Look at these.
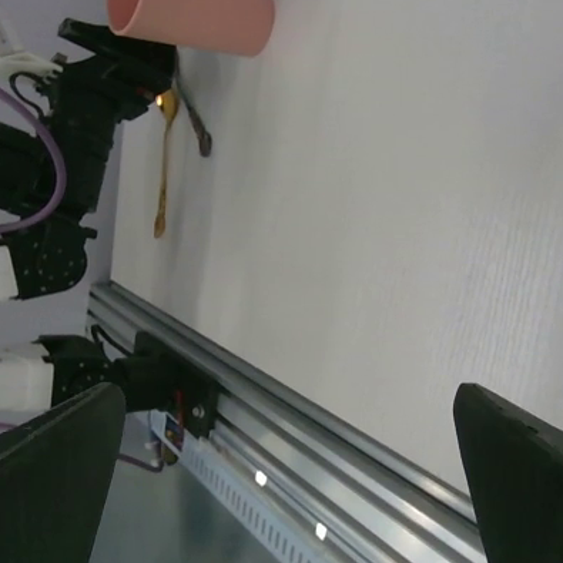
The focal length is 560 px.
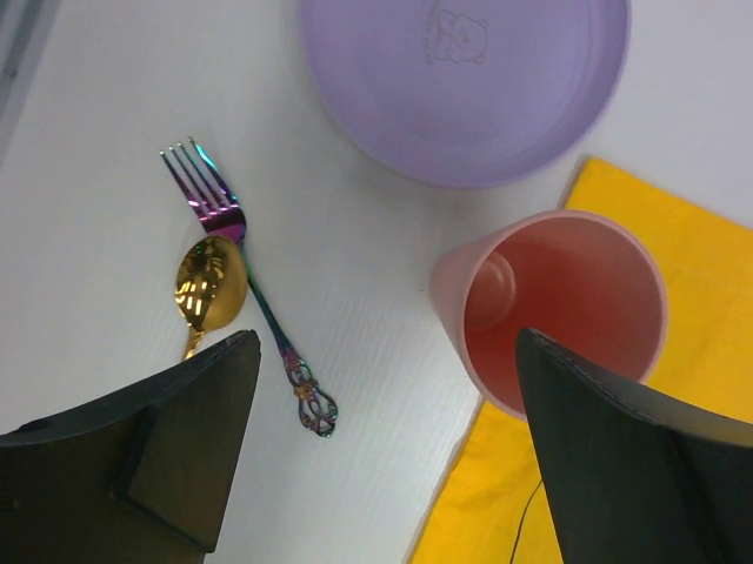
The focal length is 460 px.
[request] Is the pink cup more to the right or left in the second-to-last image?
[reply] Left
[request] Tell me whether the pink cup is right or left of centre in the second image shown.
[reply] Right
